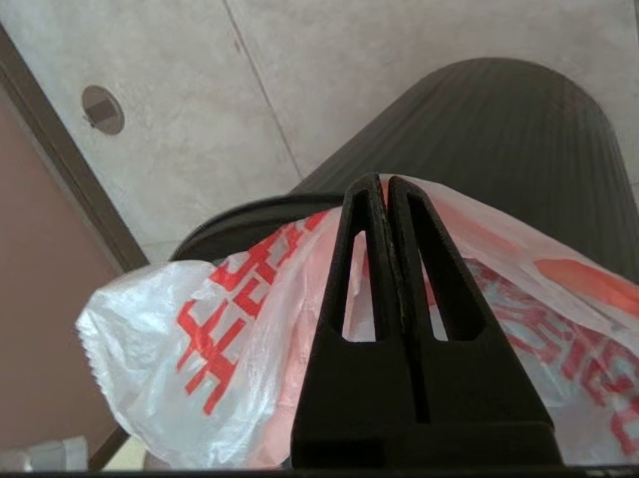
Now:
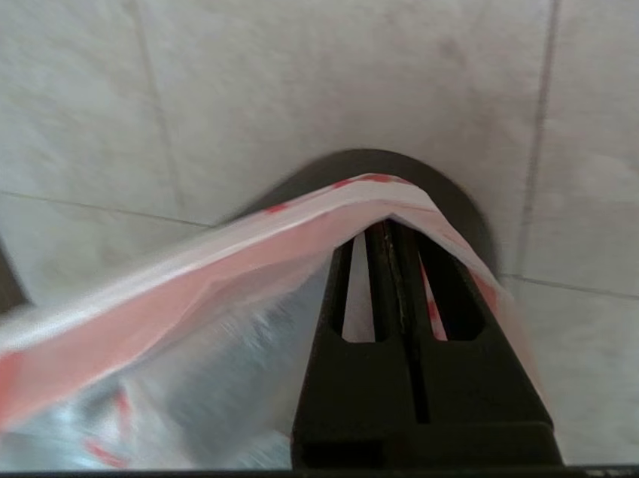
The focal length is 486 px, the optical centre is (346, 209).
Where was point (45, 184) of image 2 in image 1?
[194, 224]
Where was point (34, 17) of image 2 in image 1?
[164, 81]
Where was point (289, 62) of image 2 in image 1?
[385, 46]
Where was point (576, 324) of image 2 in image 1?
out of view
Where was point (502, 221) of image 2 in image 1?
[625, 129]
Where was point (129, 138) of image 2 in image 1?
[258, 161]
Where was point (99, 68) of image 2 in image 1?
[223, 107]
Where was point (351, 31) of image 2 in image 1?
out of view
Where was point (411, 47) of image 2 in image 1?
out of view
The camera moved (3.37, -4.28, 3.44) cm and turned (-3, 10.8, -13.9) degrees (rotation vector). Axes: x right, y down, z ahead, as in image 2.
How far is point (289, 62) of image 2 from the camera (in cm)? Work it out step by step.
In image 1: (385, 46)
Lens distortion: small
Corrected for the turn = (385, 46) rotated by (3, -10.8, 13.9) degrees = (336, 22)
Shift in x = 336 - 289 = 47 px
Pixels from centre = 336 - 346 = -10 px
Depth = (focal length * move right - pixels from centre * move ahead) / shift = (486 * 3.37 - (-10) * 3.44) / 47 = (1637.82 - (-34.4)) / 47 = 1672.22 / 47 = 35.6 cm
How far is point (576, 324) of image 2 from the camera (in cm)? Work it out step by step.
In image 1: out of view, so can't triangulate
Depth by eye ~ 36.0 cm
